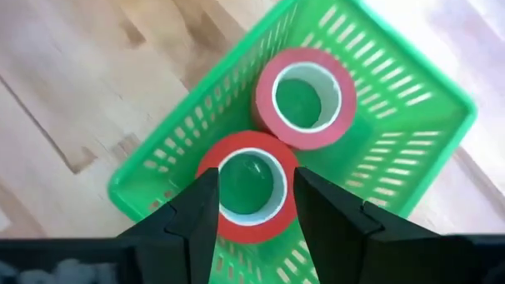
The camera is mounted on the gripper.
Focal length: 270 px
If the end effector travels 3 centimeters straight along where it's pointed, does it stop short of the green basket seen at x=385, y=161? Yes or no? yes
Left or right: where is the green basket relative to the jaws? right
